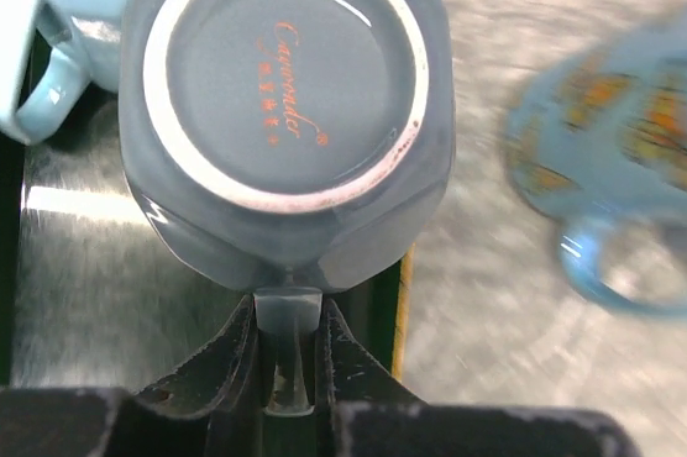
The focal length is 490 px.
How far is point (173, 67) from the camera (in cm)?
8.9
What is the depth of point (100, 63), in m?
0.18
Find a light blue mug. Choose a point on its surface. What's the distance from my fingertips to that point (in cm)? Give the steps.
Where the fingertips would meet: pixel (296, 307), depth ~ 14.9 cm
Light blue mug: pixel (609, 147), depth ~ 18.6 cm
Ahead = object depth - fingertip depth = 18.6 - 14.9 = 3.7 cm
Right of the fingertips ~ 12.0 cm
Down from the fingertips ~ -5.8 cm
Total distance = sqrt(ahead**2 + right**2 + down**2) = sqrt(3.7**2 + 12.0**2 + (-5.8)**2) = 13.8 cm
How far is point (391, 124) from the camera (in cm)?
9.0
